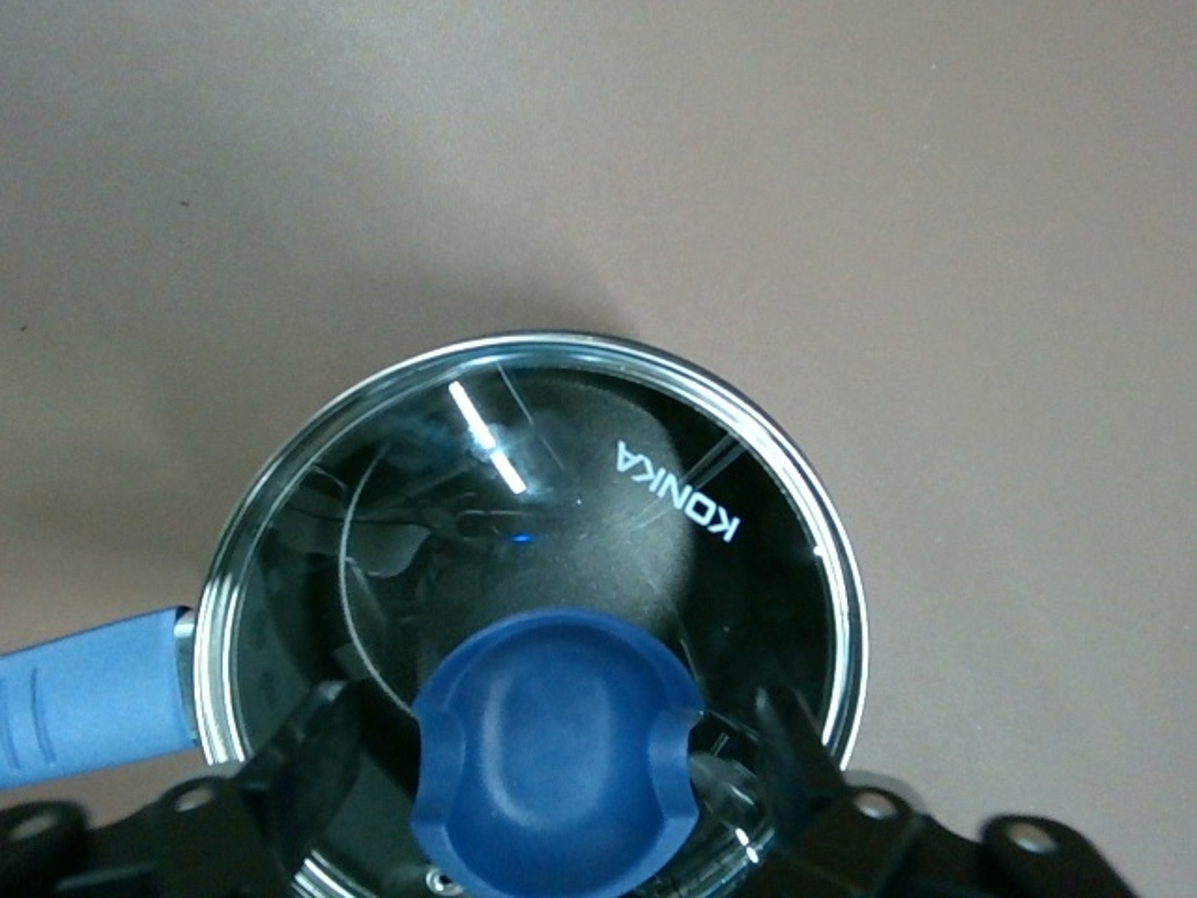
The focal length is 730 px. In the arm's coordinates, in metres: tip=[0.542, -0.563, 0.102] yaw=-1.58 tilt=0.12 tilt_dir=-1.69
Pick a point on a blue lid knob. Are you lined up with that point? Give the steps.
Blue lid knob: at (560, 751)
Going straight down, the gripper lands at: (558, 731)
Error right in the picture: about -0.001 m
Error up in the picture: about 0.008 m (measured parallel to the ground, though from here the point appears below the landing spot)
Picture right, in the arm's axes = (cos(yaw), sin(yaw)) = (cos(-1.58), sin(-1.58)) = (-0.009, -1.000)
Picture up, in the arm's axes = (-sin(yaw), cos(yaw)) = (1.000, -0.009)
Move = error right * picture right + error up * picture up = -0.001 * (-0.009, -1.000) + 0.008 * (1.000, -0.009) = (0.008, 0.001) m
Goal = tip + move = (0.542, -0.563) + (0.008, 0.001) = (0.550, -0.562) m
Length of the move = sqrt(0.008^2 + 0.001^2) = 0.008 m
Lined up (within 0.02 m)? 0.008 < 0.02, so yes
